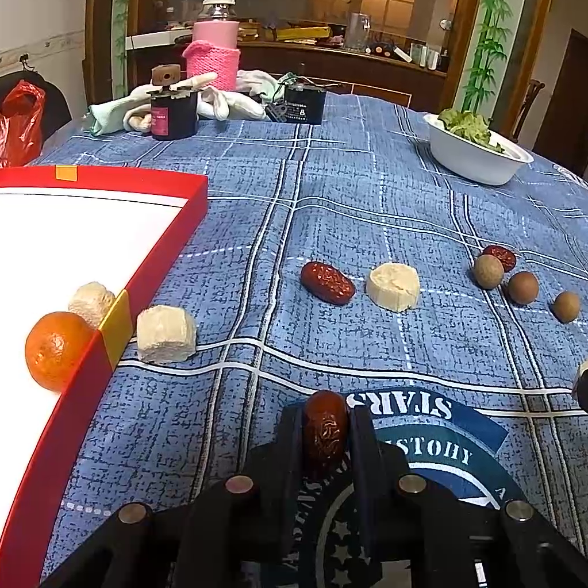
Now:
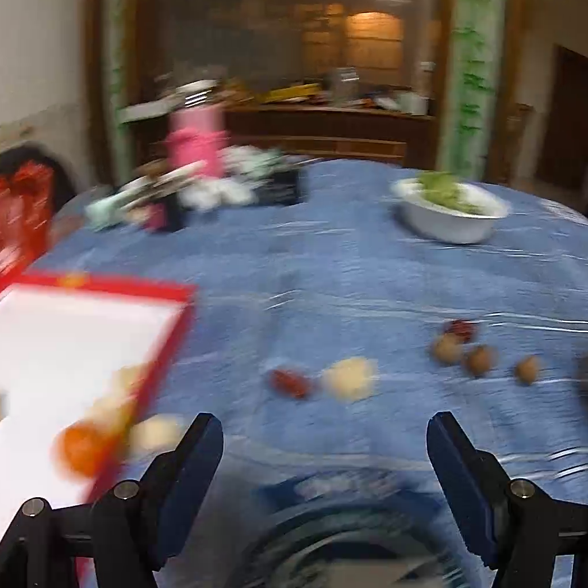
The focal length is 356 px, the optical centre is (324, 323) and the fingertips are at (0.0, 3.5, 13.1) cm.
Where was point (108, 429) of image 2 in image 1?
[96, 320]
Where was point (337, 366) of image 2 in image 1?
[376, 270]
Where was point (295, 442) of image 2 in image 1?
[329, 348]
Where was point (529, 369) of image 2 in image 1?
[569, 306]
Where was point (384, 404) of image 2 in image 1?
[430, 318]
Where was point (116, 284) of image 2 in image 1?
[116, 175]
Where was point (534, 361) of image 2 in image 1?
[571, 299]
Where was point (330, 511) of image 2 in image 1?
[379, 435]
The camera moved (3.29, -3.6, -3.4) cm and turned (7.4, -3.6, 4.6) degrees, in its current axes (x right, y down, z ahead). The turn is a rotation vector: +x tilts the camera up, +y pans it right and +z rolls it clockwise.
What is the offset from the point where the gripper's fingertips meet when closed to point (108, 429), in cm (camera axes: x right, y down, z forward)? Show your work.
In image 1: (96, 320)
Lens distortion: too large to triangulate
Depth: about 16.7 cm
Right of the camera: about -12.2 cm
Down from the camera: about 6.0 cm
From the fingertips = (right, down, depth) - fingertips = (-12.2, 6.0, 16.7) - (0.0, 3.5, 13.1) = (-12.2, 2.5, 3.6) cm
Between the fingers? no
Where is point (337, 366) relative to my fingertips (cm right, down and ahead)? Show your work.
In image 1: (376, 270)
Lens distortion: small
Corrected for the turn = (376, 270) rotated by (-7.4, 3.6, -4.6) degrees = (396, 311)
Shift in x = 396 - 337 = 59 px
Pixels from centre = 396 - 324 = 72 px
Depth = (focal length * move right - pixels from centre * move ahead) / shift = (356 * 3.29 - 72 * (-3.4)) / 59 = (1171.24 - (-244.8)) / 59 = 1416.04 / 59 = 24.0 cm
Right of the camera = (x - centre x) * depth / focal length = (337 - 324) * 24.0 / 356 = 0.9 cm
Down from the camera = (y - centre y) * depth / focal length = (366 - 323) * 24.0 / 356 = 2.9 cm
From the fingertips = (right, down, depth) - fingertips = (0.9, 2.9, 24.0) - (0.0, 3.5, 13.1) = (0.9, -0.6, 10.9) cm
Between the fingers? no
